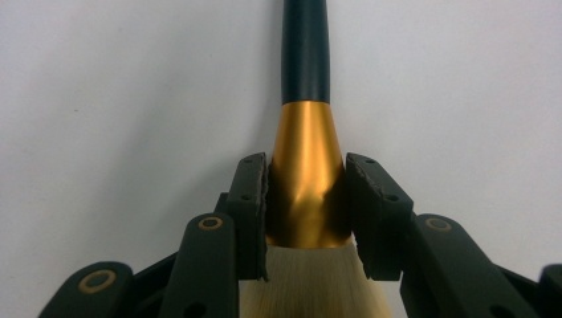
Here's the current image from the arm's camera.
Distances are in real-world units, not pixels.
1. Tell me the distance between point [61, 186] and point [345, 114].
11.6 cm
2. Estimate the distance from the camera to point [94, 183].
11.3 cm
3. Tell me the distance between the camera and point [345, 114].
11.5 cm
4. What depth would a depth sensor at the camera report for point [68, 109]?
11.2 cm
5. Depth to point [236, 141], please.
11.4 cm
6. Now find how far point [224, 85] is from point [51, 142].
7.2 cm
7. Distance from point [94, 183] to point [68, 109]?
3.1 cm
8. I'd like the distance from the camera to point [224, 85].
11.4 cm
